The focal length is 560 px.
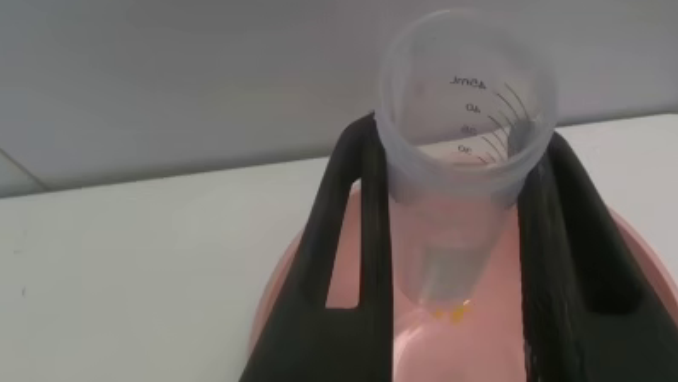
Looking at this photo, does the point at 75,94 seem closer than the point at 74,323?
Yes

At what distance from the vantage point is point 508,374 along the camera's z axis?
0.778ft

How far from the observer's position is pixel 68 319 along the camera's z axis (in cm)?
29.0

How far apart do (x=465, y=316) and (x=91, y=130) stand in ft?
0.669

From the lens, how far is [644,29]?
24.0 cm

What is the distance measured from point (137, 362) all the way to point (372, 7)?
0.637 feet

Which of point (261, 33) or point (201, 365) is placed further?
point (201, 365)

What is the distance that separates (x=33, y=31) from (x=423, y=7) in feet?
0.511

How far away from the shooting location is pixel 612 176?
28.4 centimetres

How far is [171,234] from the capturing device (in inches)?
11.98

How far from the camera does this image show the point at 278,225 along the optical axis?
0.298 meters

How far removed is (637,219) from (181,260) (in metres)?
0.236

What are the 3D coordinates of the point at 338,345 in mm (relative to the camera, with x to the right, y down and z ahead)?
(0, 21, 78)

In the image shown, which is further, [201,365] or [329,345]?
[201,365]

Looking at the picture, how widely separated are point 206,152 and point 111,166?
5.3 cm

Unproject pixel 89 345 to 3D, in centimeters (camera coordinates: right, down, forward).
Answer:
(-11.7, 7.3, 28.1)

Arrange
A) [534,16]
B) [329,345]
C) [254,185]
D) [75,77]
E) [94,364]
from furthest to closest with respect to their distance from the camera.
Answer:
1. [254,185]
2. [94,364]
3. [75,77]
4. [534,16]
5. [329,345]

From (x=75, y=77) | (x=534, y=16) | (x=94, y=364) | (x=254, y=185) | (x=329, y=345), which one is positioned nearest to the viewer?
(x=329, y=345)

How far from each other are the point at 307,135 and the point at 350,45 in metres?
0.071

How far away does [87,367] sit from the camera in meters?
0.276

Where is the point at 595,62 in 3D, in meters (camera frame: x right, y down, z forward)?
(0.127, -0.064, 0.258)

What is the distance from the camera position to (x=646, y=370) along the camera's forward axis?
67mm

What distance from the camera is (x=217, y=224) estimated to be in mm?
304
